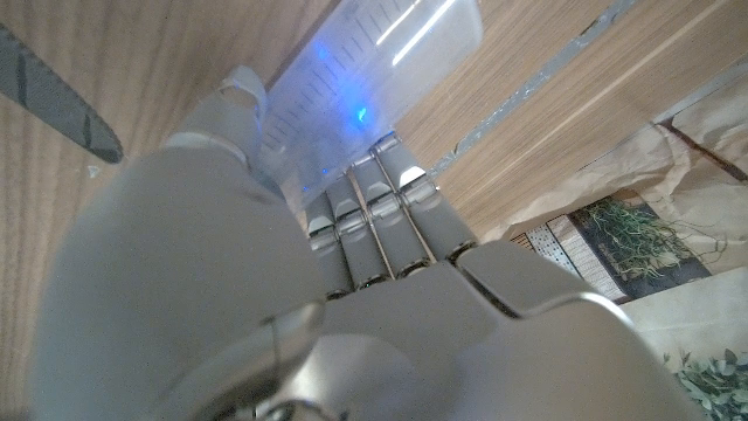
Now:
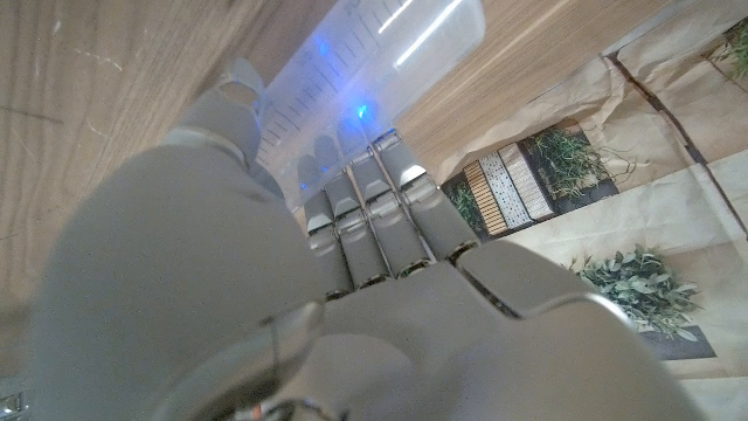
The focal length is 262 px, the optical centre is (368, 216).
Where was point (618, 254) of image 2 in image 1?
[729, 353]
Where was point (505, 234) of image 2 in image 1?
hidden
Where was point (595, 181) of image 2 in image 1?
[675, 260]
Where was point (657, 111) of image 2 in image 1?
[739, 181]
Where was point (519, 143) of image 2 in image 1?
[570, 215]
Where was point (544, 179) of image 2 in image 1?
[607, 256]
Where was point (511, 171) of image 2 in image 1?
[566, 246]
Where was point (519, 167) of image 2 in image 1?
[575, 243]
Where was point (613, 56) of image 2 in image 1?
[667, 123]
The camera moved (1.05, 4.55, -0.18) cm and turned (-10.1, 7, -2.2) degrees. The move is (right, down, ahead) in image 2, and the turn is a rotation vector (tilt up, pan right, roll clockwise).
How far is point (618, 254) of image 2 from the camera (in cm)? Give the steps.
Match in image 1: (729, 353)
Lens distortion: small, but non-square pixels can throw off triangulation
Estimated depth: about 34.0 cm
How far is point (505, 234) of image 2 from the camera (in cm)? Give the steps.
Match in image 1: hidden, so can't triangulate
Estimated depth: about 40.5 cm
